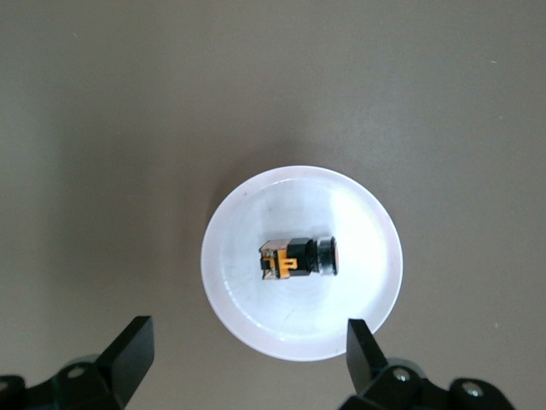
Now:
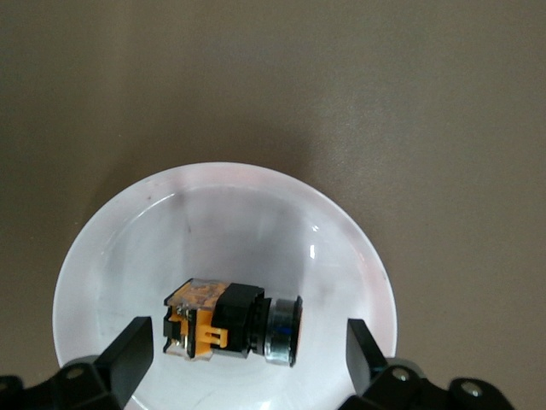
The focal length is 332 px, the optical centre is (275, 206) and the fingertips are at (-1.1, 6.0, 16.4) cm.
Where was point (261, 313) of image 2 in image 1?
[313, 247]
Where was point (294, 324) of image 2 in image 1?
[332, 251]
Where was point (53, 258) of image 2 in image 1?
[193, 237]
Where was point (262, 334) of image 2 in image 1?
[315, 258]
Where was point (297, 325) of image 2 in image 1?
[334, 251]
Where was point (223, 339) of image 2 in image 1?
[295, 264]
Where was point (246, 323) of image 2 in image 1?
[305, 253]
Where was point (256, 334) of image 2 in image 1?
[312, 258]
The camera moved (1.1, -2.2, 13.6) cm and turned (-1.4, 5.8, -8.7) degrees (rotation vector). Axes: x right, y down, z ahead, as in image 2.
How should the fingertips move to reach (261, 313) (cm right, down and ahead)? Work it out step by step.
Same point in image 1: (313, 247)
Lens distortion: small
With the camera's turn undone = (313, 247) rotated by (1.4, -5.8, 8.7) degrees = (273, 241)
Shift in y = 241 - 313 = -72 px
Pixels from centre = 241 - 206 = 35 px
Depth = (focal length * move down - pixels from centre * move ahead) / shift = (332 * (-2.2) - 35 * 13.6) / (-72) = (-730.4 - 476) / (-72) = -1206.4 / (-72) = 16.8 cm
Right of the camera = (x - centre x) * depth / focal length = (261 - 275) * 16.8 / 332 = -0.7 cm
Down from the camera = (y - centre y) * depth / focal length = (313 - 206) * 16.8 / 332 = 5.4 cm
Offset = (right, down, depth) - fingertips = (-0.7, 5.4, 16.8) - (-1.1, 6.0, 16.4) = (0.4, -0.6, 0.4) cm
Is that point where the fingertips would close? yes
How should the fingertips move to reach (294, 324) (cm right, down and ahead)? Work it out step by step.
Same point in image 1: (332, 251)
Lens distortion: small
With the camera's turn undone = (332, 251) rotated by (1.4, -5.8, 8.7) degrees = (291, 248)
Shift in y = 248 - 324 = -76 px
Pixels from centre = 248 - 206 = 42 px
Depth = (focal length * move down - pixels from centre * move ahead) / shift = (332 * (-2.2) - 42 * 13.6) / (-76) = (-730.4 - 571.2) / (-76) = -1301.6 / (-76) = 17.1 cm
Right of the camera = (x - centre x) * depth / focal length = (294 - 275) * 17.1 / 332 = 1.0 cm
Down from the camera = (y - centre y) * depth / focal length = (324 - 206) * 17.1 / 332 = 6.1 cm
Offset = (right, down, depth) - fingertips = (1.0, 6.1, 17.1) - (-1.1, 6.0, 16.4) = (2.1, 0.1, 0.7) cm
Is that point where the fingertips would close? maybe
